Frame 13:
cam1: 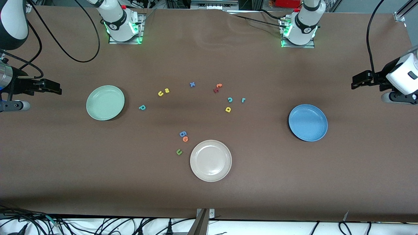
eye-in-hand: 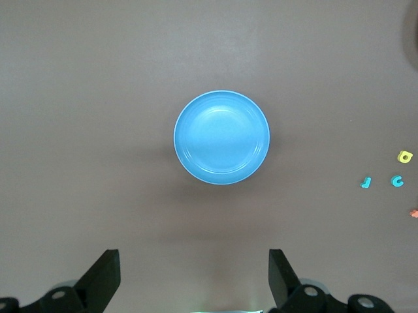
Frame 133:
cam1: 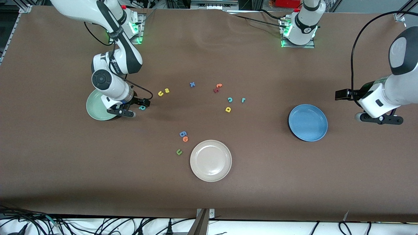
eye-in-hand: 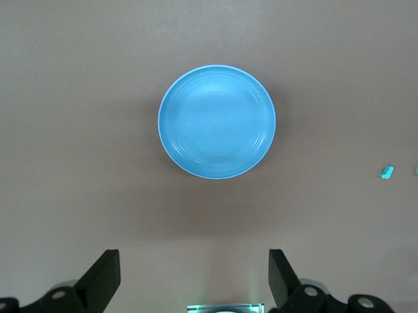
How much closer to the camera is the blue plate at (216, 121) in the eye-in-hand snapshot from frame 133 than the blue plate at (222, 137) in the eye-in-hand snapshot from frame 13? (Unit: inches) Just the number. 3.9
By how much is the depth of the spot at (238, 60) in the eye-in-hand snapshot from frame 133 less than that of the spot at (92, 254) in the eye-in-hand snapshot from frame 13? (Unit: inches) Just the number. 8.1
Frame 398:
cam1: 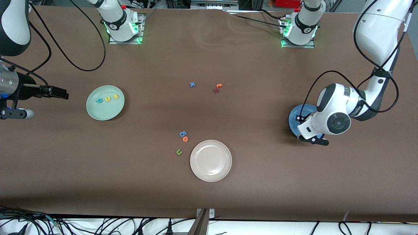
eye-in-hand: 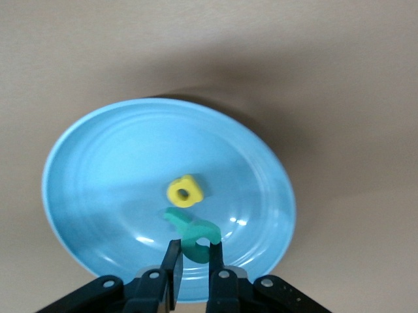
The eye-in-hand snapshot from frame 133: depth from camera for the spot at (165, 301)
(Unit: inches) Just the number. 24.2
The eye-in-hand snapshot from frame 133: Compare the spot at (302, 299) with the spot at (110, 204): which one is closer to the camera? spot at (302, 299)
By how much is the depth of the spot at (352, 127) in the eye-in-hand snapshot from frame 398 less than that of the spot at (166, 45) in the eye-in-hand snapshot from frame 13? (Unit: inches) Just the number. 12.3
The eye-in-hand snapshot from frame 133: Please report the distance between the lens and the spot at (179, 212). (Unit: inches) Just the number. 20.2
